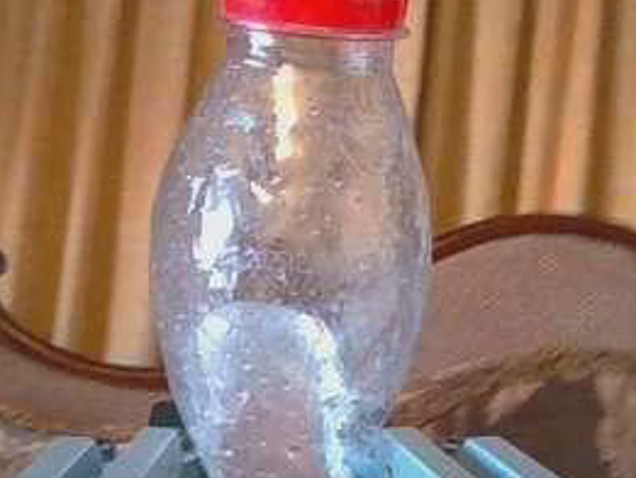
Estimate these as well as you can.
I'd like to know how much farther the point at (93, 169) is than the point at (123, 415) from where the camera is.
0.66 meters.
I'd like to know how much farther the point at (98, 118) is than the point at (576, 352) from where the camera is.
0.80 meters.
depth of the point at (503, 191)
2.32 meters.
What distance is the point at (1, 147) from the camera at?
2.32 meters.
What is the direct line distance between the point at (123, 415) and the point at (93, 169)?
0.84 meters.
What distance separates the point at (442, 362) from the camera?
1.64 meters.
